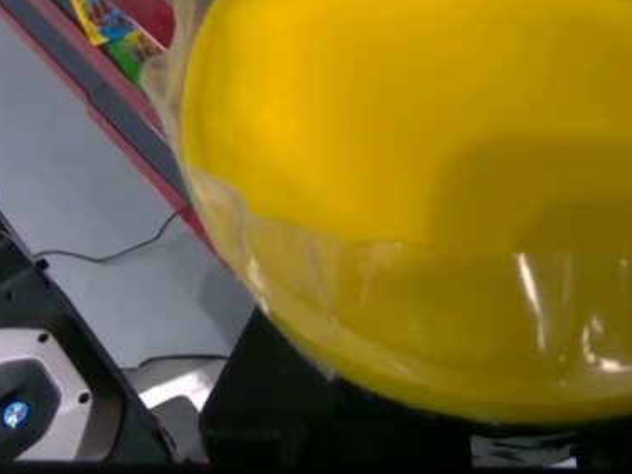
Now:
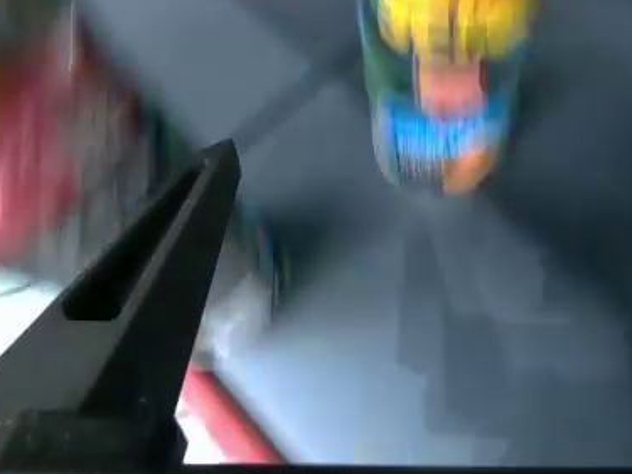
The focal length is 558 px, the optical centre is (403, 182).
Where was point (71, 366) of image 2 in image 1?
on the gripper
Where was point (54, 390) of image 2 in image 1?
on the gripper
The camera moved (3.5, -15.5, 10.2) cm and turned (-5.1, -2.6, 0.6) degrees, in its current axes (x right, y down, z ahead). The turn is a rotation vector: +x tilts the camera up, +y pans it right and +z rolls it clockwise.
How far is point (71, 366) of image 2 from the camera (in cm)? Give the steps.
Same point in image 1: it moves with the camera, so can't triangulate
Estimated depth ≈ 7.2 cm
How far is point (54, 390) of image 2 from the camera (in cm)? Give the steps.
Same point in image 1: it moves with the camera, so can't triangulate
Estimated depth ≈ 6.9 cm
